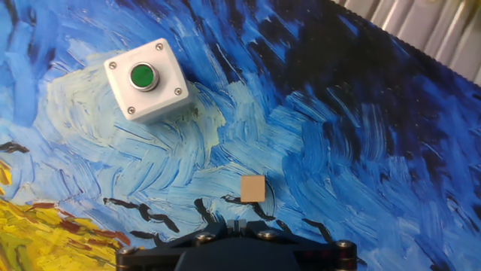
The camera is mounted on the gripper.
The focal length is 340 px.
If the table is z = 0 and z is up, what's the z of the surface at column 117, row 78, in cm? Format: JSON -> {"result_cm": 7.2}
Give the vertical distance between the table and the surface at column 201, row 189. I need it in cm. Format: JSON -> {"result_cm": 0.0}
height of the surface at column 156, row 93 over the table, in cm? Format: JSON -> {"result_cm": 7.2}
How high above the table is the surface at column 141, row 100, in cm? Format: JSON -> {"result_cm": 7.2}
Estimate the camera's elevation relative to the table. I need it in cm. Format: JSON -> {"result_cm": 42.5}
